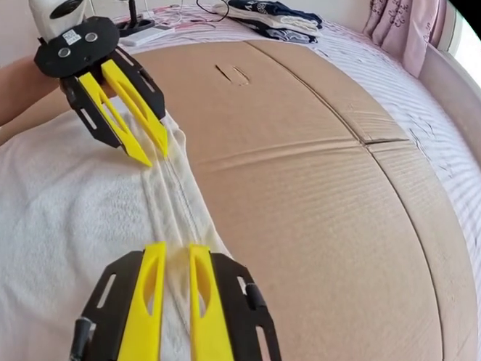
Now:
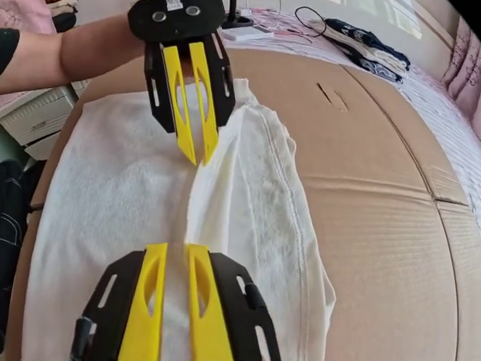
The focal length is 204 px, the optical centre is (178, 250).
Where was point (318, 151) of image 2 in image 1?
[214, 133]
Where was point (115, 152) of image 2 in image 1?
[22, 191]
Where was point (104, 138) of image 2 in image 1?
[13, 180]
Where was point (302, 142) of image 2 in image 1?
[195, 128]
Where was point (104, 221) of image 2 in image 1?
[21, 260]
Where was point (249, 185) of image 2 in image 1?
[140, 189]
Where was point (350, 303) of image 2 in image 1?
[274, 279]
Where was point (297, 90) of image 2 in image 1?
[193, 78]
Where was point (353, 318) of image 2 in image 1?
[282, 294]
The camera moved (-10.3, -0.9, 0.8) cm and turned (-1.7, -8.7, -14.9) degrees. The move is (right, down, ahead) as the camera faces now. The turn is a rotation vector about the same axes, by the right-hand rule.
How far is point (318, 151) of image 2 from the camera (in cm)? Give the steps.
Match in image 1: (214, 133)
Lens distortion: too large to triangulate
Estimated depth ≈ 33.6 cm
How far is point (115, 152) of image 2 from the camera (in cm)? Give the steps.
Match in image 1: (22, 191)
Lens distortion: too large to triangulate
Estimated depth ≈ 38.2 cm
